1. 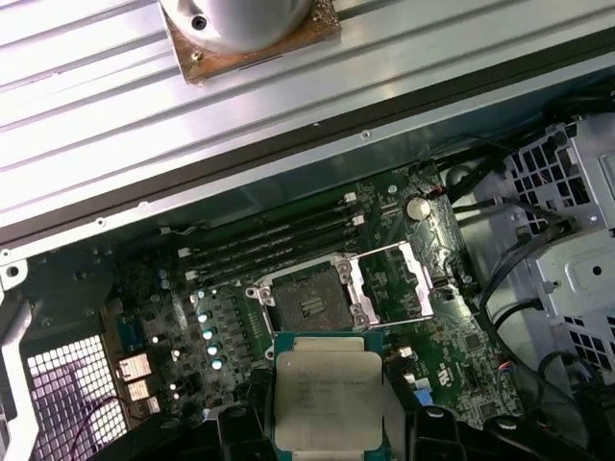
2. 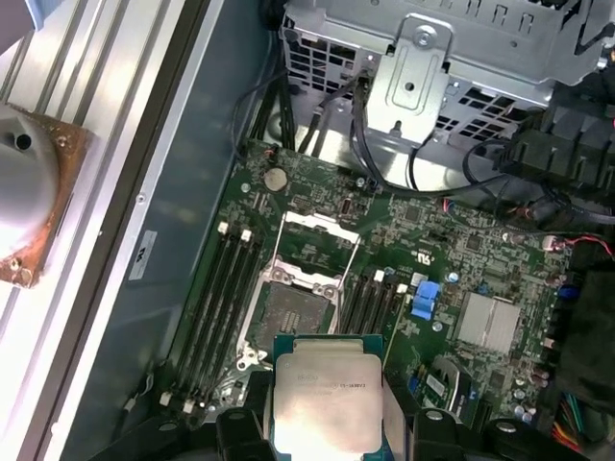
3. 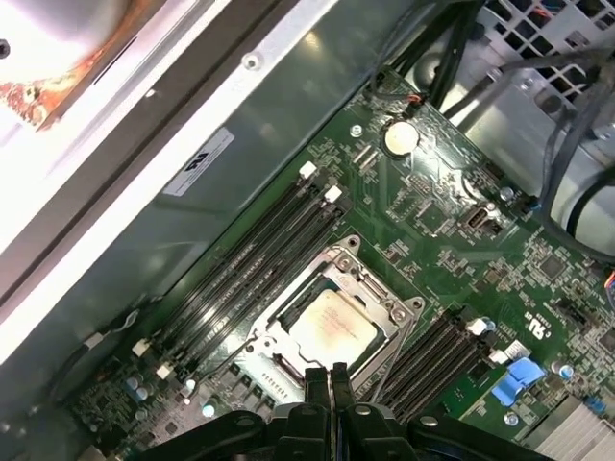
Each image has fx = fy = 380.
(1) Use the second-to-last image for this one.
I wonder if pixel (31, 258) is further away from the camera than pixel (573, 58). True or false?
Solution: True.
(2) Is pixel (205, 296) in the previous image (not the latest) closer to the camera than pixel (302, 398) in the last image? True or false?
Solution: False.
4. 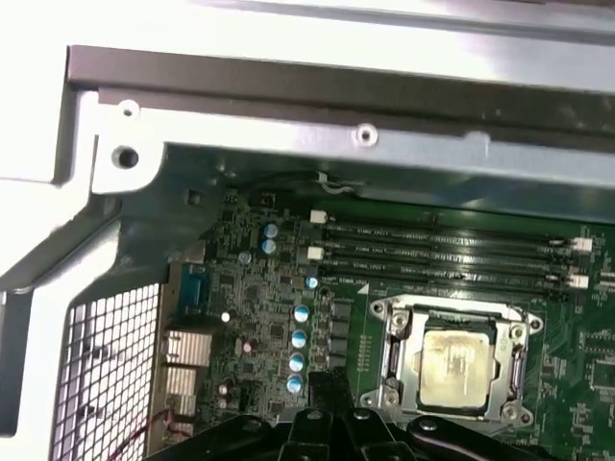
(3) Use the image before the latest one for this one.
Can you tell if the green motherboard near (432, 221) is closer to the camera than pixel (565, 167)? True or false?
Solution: False.
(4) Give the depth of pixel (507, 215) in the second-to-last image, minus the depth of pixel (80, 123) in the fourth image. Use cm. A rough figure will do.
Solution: 15 centimetres.
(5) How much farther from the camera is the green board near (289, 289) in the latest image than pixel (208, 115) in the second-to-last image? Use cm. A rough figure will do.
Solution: 14 centimetres.
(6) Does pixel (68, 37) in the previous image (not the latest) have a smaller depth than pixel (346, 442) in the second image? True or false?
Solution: False.
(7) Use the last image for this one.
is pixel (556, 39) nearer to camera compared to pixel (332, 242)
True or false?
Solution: True.
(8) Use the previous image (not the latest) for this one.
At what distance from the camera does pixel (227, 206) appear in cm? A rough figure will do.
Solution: 21 centimetres.
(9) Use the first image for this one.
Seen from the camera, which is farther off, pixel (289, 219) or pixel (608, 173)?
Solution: Pixel (289, 219).
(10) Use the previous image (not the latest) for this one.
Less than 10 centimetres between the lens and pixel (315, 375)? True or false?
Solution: False.
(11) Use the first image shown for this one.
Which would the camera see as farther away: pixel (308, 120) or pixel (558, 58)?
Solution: Pixel (308, 120).
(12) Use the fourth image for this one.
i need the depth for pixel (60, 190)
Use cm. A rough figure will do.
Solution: 8 centimetres.
